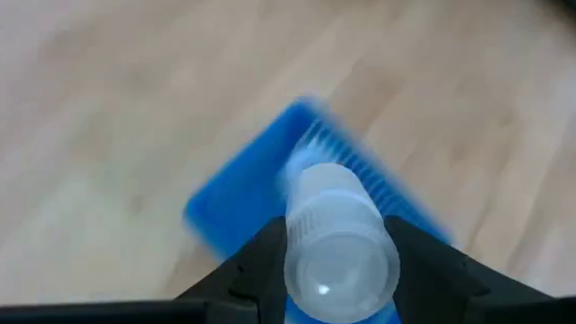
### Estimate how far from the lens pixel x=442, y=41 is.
347 mm.

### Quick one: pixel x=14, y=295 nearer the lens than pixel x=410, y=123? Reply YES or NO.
YES.

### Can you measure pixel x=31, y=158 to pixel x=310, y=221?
224 mm.

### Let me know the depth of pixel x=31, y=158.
230 mm.

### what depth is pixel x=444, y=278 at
64 mm.

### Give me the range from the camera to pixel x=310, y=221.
93 mm.

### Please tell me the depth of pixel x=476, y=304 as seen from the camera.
54 mm.

